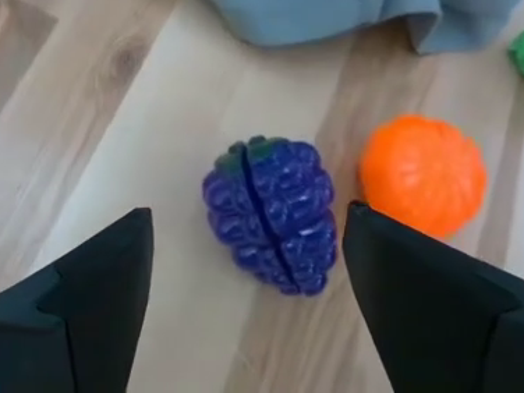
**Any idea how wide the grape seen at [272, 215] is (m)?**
0.046 metres

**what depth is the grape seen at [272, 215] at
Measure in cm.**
15.6 centimetres

